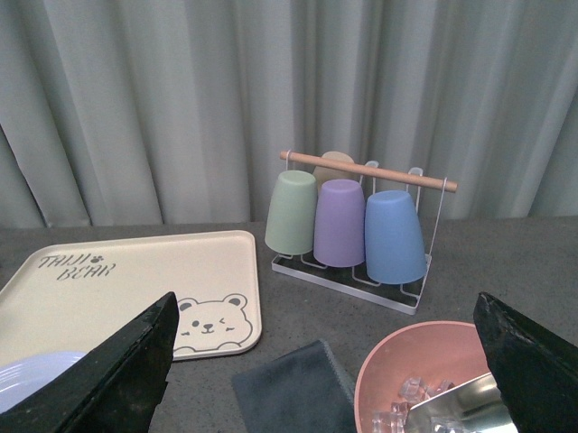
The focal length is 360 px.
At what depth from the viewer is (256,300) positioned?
521mm

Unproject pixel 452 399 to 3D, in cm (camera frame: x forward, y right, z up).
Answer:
(31.7, 14.4, -15.9)

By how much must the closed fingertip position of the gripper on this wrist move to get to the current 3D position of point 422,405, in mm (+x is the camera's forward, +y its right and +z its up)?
(220, 111, -144)

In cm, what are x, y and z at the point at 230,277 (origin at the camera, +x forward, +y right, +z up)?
(56.9, -9.3, -8.9)

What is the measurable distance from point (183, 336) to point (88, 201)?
39.6 centimetres

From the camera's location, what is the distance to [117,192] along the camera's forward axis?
0.669 m

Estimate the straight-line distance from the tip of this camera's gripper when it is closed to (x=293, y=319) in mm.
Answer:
408

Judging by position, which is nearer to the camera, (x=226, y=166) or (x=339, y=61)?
(x=339, y=61)

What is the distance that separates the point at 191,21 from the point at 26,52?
265 millimetres

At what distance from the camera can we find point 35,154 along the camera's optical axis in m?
0.620

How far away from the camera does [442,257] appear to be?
24.11 inches

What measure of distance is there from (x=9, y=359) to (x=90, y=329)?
0.091 meters

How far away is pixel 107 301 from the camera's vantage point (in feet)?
1.726

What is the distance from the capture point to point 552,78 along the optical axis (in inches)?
23.71

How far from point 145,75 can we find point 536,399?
2.135ft

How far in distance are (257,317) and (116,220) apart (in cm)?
39.5

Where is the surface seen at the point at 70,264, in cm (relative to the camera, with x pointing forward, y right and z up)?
(60.4, -37.0, -7.4)

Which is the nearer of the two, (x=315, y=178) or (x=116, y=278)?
(x=315, y=178)

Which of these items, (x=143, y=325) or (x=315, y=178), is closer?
(x=143, y=325)

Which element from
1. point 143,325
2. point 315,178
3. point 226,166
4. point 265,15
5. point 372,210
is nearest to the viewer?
point 143,325

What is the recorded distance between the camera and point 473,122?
62.9cm

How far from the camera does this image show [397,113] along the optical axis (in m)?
0.636

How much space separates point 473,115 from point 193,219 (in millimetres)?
553

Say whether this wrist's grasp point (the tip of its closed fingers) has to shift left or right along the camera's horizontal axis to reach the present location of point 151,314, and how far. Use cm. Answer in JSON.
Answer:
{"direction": "left", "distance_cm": 4.2}

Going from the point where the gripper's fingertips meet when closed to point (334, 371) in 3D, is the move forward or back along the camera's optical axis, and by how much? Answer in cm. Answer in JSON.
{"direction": "forward", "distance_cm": 30.4}

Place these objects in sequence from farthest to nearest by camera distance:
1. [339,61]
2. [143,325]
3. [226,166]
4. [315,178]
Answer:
[226,166], [339,61], [315,178], [143,325]

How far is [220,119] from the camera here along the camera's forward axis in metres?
0.619
